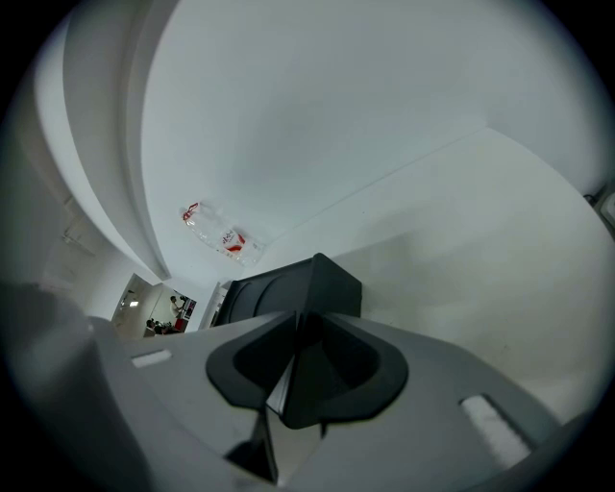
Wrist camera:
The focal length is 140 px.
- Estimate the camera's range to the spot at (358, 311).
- Roughly 142 mm
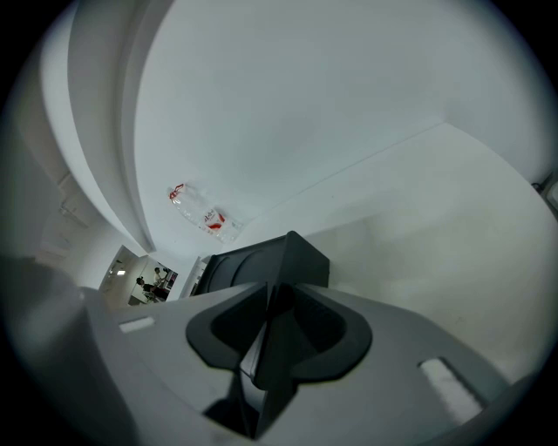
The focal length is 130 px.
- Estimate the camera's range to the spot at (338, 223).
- Roughly 193 mm
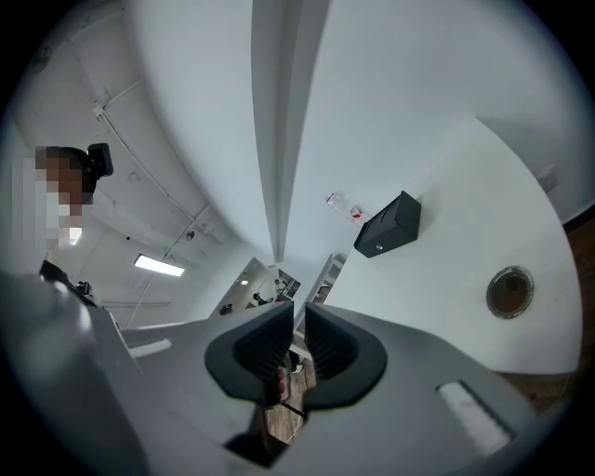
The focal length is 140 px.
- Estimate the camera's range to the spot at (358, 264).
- Roughly 589 mm
